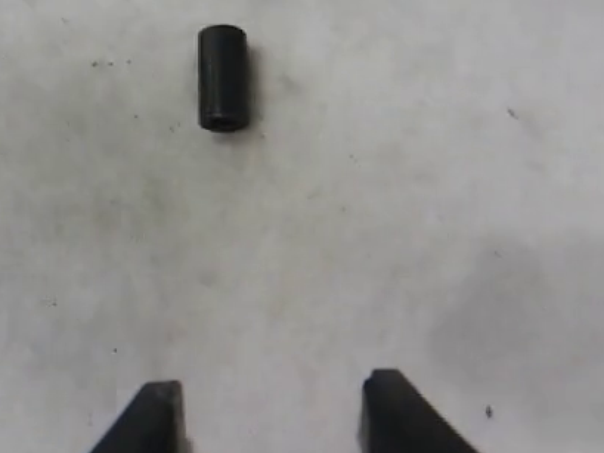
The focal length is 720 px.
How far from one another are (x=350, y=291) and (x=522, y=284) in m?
0.053

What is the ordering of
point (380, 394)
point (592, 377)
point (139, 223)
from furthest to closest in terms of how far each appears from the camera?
point (139, 223) → point (592, 377) → point (380, 394)

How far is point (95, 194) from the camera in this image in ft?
0.866

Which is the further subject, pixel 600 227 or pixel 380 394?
pixel 600 227

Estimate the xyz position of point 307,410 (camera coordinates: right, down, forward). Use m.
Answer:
(0.002, 0.059, 0.235)

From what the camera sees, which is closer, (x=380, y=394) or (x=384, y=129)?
(x=380, y=394)

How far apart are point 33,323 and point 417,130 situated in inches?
6.01

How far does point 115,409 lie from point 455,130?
149 millimetres

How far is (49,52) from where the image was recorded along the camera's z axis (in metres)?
0.279

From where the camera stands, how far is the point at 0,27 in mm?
286

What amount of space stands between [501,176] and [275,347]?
92mm

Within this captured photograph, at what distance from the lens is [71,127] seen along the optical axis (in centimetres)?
27.1

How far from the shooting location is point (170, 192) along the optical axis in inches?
10.15

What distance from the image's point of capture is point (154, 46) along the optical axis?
26.9cm

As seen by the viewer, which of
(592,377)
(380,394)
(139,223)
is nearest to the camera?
(380,394)

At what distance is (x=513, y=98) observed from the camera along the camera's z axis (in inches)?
9.41

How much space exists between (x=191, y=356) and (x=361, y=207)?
77 millimetres

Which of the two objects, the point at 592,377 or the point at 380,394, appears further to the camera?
the point at 592,377

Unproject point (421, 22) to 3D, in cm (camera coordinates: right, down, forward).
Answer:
(4.1, -7.0, 25.0)

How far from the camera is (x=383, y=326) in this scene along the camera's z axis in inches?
9.22

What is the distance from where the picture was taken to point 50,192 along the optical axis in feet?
0.878

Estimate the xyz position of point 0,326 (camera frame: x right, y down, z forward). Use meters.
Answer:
(-0.111, 0.037, 0.262)

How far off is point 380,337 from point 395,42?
101 mm
